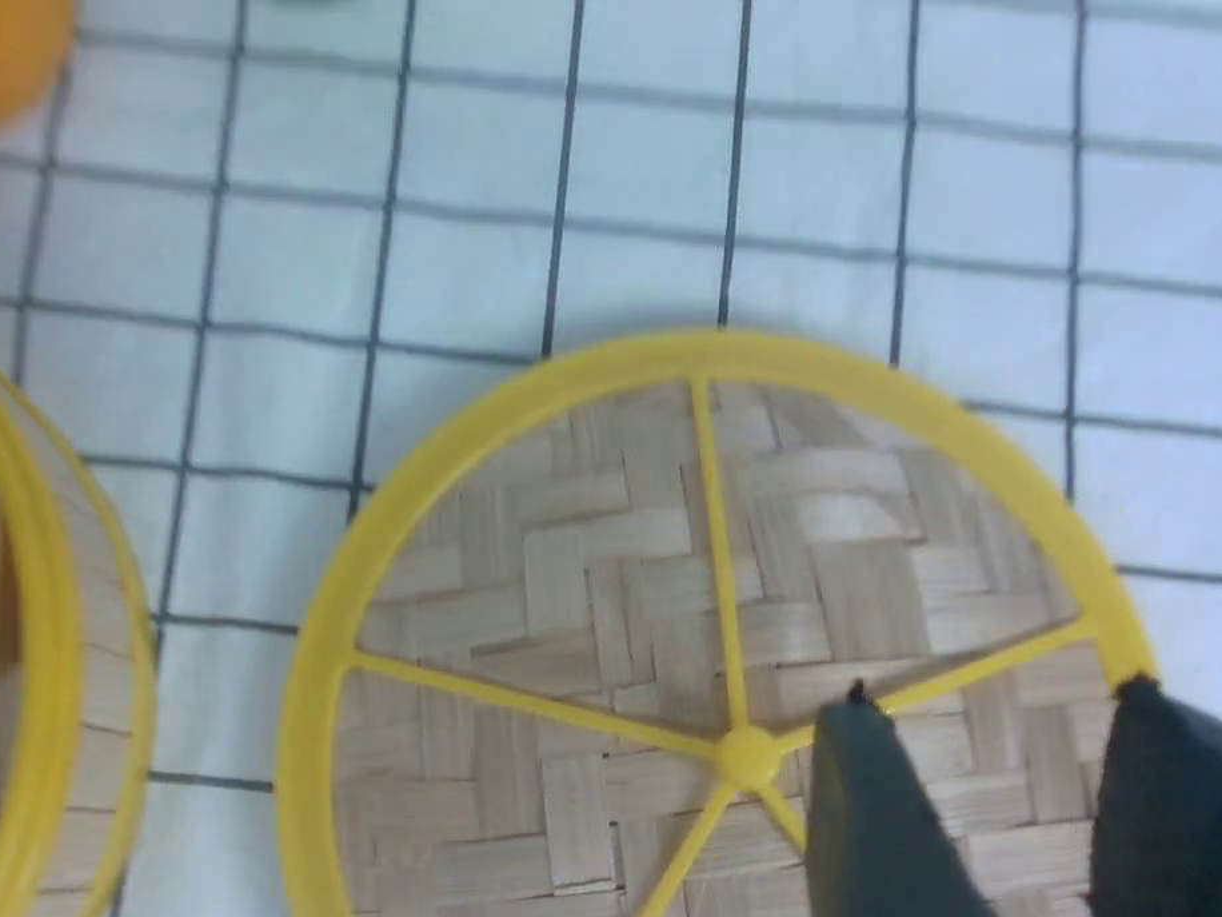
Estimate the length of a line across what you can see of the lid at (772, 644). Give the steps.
True size ≈ 22.0 cm
Edge pixels: (295, 644), (1147, 644)
Size in the image = 1147 − 295 = 852 px
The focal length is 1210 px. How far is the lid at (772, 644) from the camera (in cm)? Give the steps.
Distance from the camera = focal length × true size ÷ size in the image = 1210 × 22.0 ÷ 852 = 31.2 cm
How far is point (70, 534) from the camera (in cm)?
29.0
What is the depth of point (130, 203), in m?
0.364
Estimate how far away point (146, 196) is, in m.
0.364
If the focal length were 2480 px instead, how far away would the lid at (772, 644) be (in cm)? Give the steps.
Distance from the camera = focal length × true size ÷ size in the image = 2480 × 22.0 ÷ 852 = 64.0 cm
